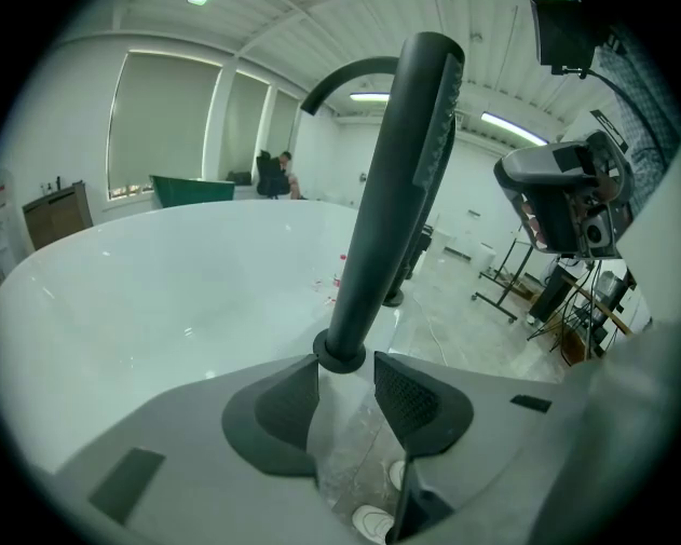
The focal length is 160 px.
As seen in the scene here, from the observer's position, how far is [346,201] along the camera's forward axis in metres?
4.231

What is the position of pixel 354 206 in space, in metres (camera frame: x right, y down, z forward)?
(0.374, -1.767, 4.174)

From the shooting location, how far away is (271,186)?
8.263 ft

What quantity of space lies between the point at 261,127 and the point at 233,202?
3.227m

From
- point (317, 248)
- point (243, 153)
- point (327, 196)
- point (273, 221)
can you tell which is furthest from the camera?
point (327, 196)

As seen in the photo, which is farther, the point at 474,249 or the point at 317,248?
the point at 474,249

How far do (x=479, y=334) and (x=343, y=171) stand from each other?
4.484m

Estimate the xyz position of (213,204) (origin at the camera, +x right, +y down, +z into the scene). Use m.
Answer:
(-0.459, -0.245, 0.475)

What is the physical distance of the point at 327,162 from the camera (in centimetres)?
383.4

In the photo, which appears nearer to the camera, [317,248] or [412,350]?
[412,350]

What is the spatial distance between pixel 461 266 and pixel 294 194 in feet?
10.776

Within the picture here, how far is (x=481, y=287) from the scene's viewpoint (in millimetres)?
1852

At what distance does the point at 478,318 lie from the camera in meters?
1.194

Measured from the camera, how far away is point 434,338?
928mm

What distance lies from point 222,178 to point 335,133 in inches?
120.28

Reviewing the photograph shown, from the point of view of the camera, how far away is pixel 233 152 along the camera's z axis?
221.5 centimetres

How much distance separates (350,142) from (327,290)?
14.375 ft

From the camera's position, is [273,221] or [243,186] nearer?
[273,221]

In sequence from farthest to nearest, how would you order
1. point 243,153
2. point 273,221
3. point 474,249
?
point 474,249
point 243,153
point 273,221

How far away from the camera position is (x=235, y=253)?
0.620 metres

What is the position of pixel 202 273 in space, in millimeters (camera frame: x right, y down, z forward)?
(-531, 5, 518)

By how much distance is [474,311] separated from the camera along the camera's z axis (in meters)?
1.290

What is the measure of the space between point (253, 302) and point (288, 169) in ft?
11.265
